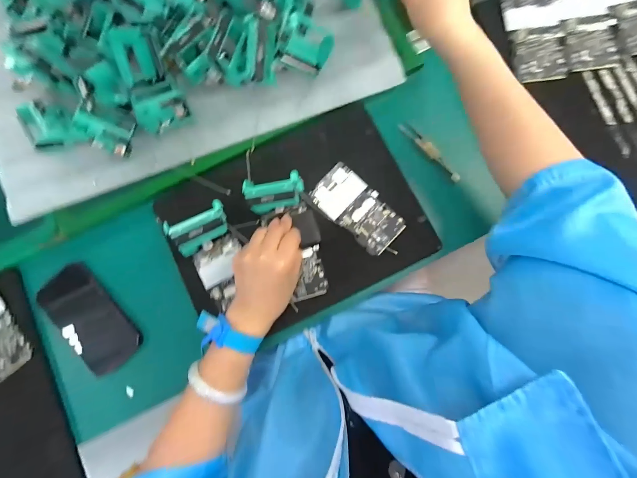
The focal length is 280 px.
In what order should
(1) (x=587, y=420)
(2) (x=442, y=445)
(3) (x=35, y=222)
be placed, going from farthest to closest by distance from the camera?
1. (3) (x=35, y=222)
2. (2) (x=442, y=445)
3. (1) (x=587, y=420)

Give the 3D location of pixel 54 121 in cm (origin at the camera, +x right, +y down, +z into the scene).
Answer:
(-36.4, -16.2, 38.2)

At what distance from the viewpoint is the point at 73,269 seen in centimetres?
40.2

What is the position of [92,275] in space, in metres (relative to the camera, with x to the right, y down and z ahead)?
(-0.331, 0.053, 0.407)

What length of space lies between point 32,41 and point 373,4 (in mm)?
461

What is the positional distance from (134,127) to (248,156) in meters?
0.16

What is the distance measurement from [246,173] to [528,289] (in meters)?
0.35

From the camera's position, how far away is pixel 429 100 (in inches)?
16.82

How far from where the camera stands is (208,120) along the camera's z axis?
407mm

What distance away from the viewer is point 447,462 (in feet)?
0.56

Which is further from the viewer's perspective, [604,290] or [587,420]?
[604,290]

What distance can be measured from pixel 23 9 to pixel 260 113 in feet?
1.21

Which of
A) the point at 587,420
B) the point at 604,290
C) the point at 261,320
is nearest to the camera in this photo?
the point at 587,420

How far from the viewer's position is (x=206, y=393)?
29.8 centimetres

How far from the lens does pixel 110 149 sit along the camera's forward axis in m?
0.38

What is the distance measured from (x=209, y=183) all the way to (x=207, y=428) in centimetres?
30.3

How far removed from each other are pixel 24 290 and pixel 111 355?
15.6 cm

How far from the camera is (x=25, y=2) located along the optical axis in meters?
0.40

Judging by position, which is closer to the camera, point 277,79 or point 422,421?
point 422,421

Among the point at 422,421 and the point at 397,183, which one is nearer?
the point at 422,421

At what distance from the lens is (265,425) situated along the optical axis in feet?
0.93

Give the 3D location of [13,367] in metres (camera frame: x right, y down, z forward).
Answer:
(-0.404, 0.170, 0.368)

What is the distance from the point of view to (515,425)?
164mm
